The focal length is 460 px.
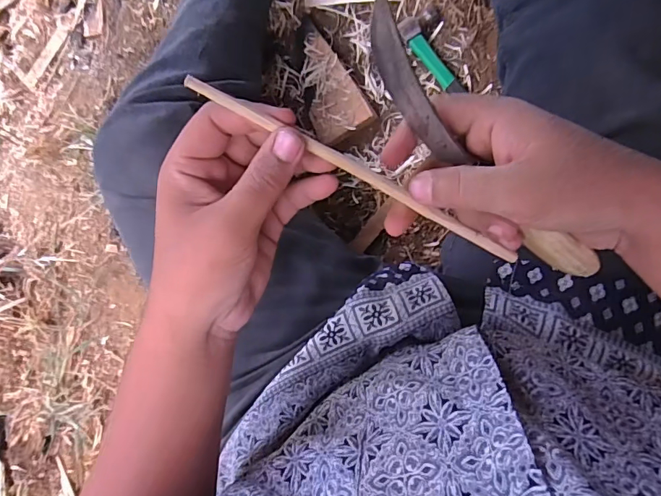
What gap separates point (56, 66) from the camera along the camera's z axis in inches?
45.49

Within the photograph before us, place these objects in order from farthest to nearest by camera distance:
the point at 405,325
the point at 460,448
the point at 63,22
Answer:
the point at 63,22
the point at 405,325
the point at 460,448

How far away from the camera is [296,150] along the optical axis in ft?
0.777

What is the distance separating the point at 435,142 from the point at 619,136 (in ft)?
0.741

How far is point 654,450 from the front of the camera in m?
0.242

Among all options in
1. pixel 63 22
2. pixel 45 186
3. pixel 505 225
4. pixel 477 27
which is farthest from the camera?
pixel 63 22

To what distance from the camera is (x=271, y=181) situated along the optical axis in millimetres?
238

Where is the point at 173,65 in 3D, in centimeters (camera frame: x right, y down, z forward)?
(-17.9, -20.9, 52.2)

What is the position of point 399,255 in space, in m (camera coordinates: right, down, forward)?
(0.091, 0.010, 0.602)

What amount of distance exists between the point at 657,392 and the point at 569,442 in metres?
0.087

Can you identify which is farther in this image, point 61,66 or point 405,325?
point 61,66

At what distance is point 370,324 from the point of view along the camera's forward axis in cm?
34.3

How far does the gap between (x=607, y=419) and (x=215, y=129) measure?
0.894 feet

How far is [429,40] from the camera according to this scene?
661mm

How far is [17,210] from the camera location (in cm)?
96.7

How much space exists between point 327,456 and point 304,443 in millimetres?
24

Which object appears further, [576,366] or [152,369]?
[576,366]

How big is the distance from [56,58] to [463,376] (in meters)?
1.294

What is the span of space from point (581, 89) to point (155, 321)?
1.319 feet

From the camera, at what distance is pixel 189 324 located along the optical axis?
9.88 inches

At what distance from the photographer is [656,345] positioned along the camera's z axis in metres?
0.345

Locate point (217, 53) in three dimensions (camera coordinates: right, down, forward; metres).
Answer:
(-0.136, -0.233, 0.547)

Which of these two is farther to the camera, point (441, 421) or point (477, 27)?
point (477, 27)
